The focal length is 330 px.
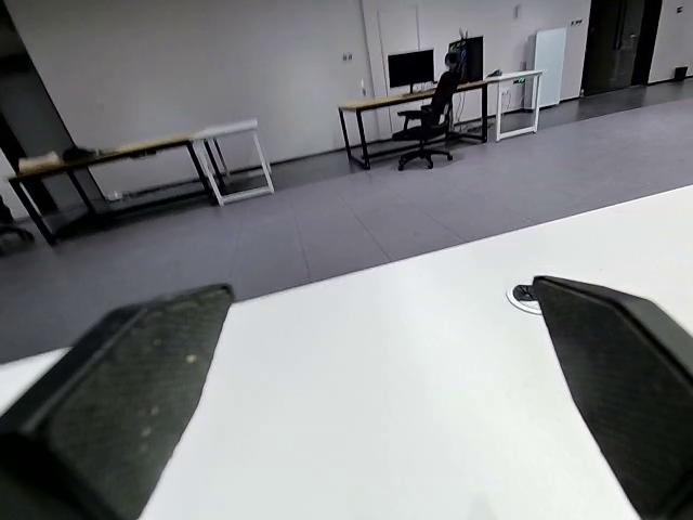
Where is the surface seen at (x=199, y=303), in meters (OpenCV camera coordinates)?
(-0.038, 0.006, 0.078)

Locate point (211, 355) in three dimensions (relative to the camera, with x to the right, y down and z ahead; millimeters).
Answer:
(-37, 20, 83)

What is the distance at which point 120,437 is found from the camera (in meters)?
0.052

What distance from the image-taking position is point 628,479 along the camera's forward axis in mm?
62

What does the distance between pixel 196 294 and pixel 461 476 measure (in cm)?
21.1

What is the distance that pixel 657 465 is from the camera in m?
0.055

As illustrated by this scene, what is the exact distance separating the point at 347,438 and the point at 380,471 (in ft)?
0.115

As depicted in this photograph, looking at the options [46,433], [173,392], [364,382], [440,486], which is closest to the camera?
[46,433]

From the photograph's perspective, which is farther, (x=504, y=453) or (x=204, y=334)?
(x=504, y=453)

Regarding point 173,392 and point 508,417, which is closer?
point 173,392

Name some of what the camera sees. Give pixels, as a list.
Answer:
- small round fitting (525, 293)

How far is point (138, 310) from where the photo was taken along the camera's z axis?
6.1 cm

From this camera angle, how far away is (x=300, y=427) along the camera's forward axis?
10.27 inches

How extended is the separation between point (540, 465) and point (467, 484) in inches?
1.97

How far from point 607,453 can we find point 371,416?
0.208 meters

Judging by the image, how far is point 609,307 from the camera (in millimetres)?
67

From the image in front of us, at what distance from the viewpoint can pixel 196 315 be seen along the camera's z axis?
76 millimetres

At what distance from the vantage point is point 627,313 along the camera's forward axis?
63 mm
